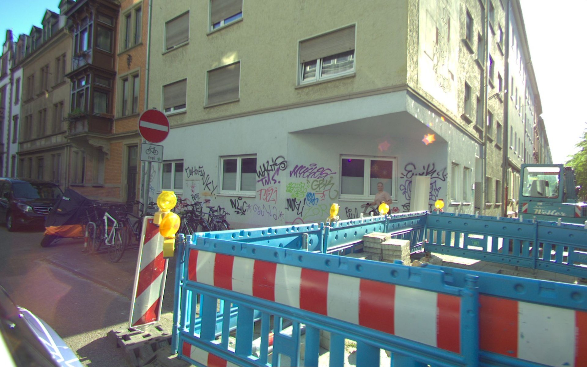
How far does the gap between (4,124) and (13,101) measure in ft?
9.01

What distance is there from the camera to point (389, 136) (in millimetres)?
9306

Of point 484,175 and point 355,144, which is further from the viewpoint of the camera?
point 484,175

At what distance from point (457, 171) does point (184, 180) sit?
10054 mm

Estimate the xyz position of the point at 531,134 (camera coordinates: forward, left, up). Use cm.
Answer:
(3458, -2746, 534)

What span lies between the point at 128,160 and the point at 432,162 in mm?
13527

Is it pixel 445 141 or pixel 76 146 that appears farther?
pixel 76 146

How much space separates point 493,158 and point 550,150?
7790 centimetres

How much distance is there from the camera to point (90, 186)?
1694 cm

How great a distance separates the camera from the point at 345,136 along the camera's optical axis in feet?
30.2

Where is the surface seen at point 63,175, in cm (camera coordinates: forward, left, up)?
(1953, 1443, 47)

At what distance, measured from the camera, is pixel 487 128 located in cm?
1386

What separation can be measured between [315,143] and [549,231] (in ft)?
18.8

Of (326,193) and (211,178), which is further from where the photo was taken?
(211,178)

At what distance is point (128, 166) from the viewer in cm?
1499

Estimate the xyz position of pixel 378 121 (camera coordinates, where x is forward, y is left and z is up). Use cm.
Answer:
(786, -230, 153)

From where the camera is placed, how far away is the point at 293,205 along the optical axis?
29.3 ft

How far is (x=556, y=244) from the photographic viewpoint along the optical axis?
6039mm

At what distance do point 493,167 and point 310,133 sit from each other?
39.1 ft

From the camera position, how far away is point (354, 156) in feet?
30.4

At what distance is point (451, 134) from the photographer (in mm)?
9632

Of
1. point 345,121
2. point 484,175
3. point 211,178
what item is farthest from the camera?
point 484,175

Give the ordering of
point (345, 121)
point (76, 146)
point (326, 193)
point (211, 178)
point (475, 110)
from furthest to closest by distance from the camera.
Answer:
1. point (76, 146)
2. point (475, 110)
3. point (211, 178)
4. point (326, 193)
5. point (345, 121)
